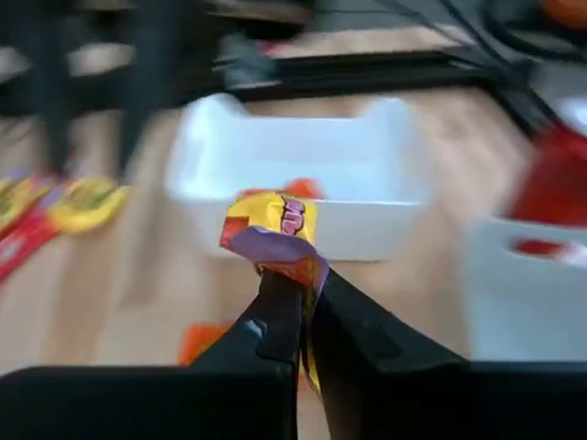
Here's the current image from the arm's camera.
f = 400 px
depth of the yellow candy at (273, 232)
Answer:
10.1 cm.
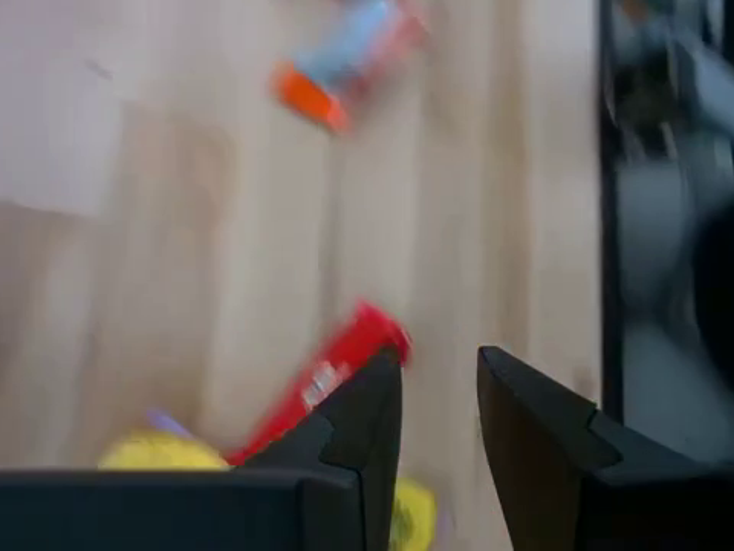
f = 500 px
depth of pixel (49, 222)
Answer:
18.1 cm.
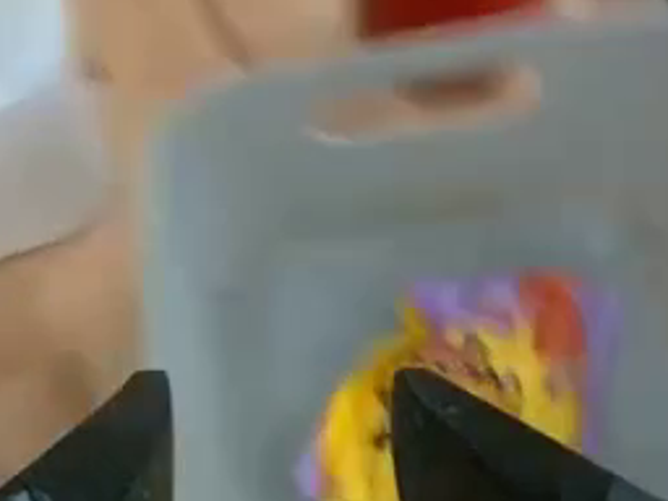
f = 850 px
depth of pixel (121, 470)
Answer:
7.5 cm.
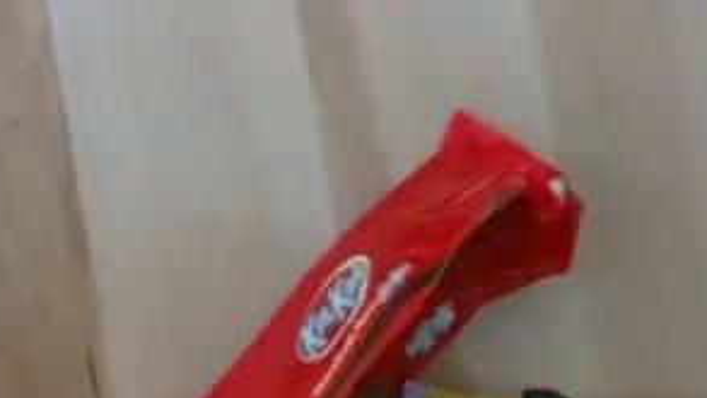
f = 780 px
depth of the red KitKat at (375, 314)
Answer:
12.2 cm.
